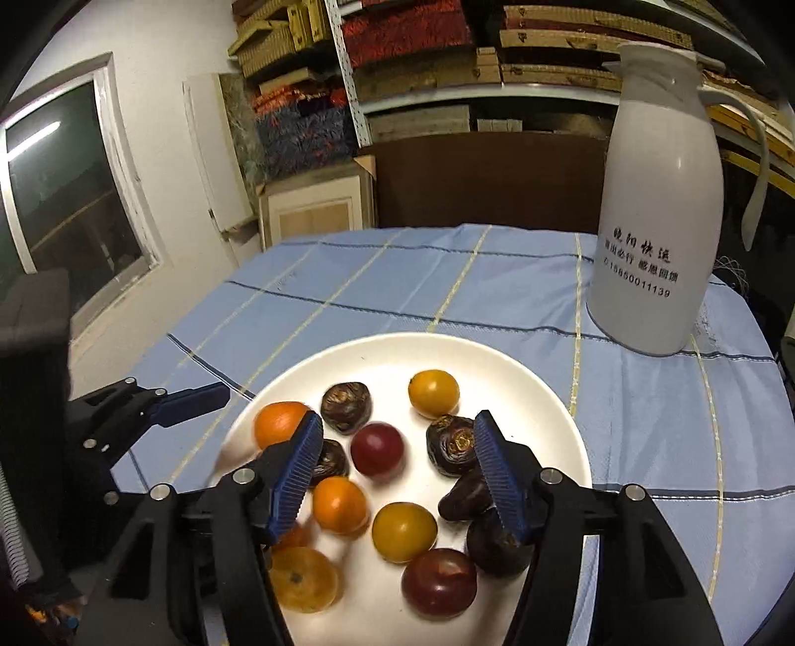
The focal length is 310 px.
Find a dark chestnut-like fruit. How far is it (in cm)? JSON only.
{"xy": [346, 407], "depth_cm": 22.5}
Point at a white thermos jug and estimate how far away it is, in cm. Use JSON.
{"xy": [630, 306], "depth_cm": 22.6}
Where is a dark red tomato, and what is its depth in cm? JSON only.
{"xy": [440, 582], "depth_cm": 10.9}
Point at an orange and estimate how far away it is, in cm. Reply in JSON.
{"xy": [338, 501], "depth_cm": 15.7}
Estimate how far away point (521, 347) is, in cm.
27.9
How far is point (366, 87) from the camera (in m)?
0.832
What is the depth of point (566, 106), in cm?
68.3
